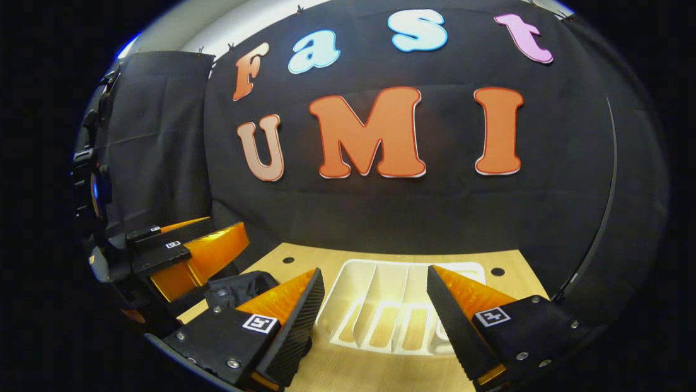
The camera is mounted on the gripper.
Input: Camera-to-surface at x=375, y=100 range?
(a) 0.248 m
(b) 0.118 m
(c) 0.522 m
Output: c
Input: What is the Euclidean distance between the surface at x=212, y=214 and the surface at x=375, y=100?
(a) 1.670 m
(b) 0.801 m
(c) 1.156 m
(d) 2.410 m
Output: c
Input: The surface at x=297, y=244 — depth?
(a) 1.934 m
(b) 0.958 m
Output: b
Input: Please compute the straight-line distance between the surface at x=297, y=244 and the surface at x=366, y=140.
(a) 0.442 m
(b) 0.665 m
Output: b
